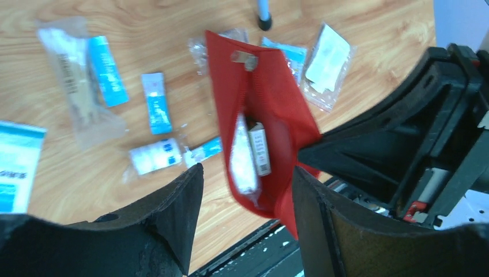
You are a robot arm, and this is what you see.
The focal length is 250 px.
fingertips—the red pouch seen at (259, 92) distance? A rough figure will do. About 6 centimeters.
